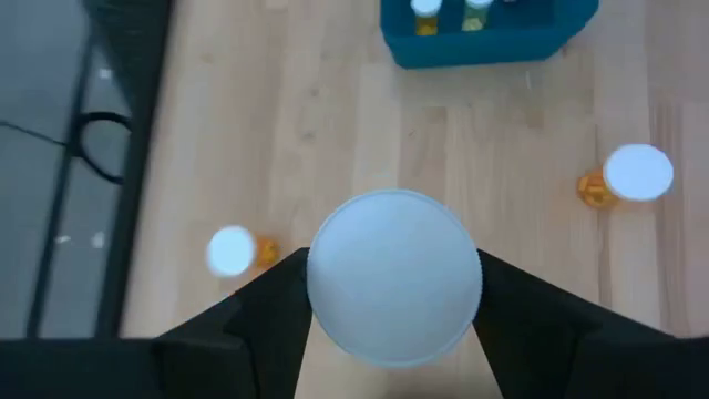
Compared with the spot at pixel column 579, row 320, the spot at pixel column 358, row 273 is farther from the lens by 0.028 m.
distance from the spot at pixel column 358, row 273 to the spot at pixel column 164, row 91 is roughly 0.453 m
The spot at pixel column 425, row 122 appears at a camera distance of 0.373 m.
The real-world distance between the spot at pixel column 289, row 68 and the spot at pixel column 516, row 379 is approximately 0.404 m.
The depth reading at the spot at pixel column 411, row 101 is 0.380 m.
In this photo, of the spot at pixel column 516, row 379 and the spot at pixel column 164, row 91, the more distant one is the spot at pixel column 164, row 91.
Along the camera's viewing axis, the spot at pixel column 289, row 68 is 0.413 m out.
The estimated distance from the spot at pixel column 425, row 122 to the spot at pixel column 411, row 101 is 0.028 m.
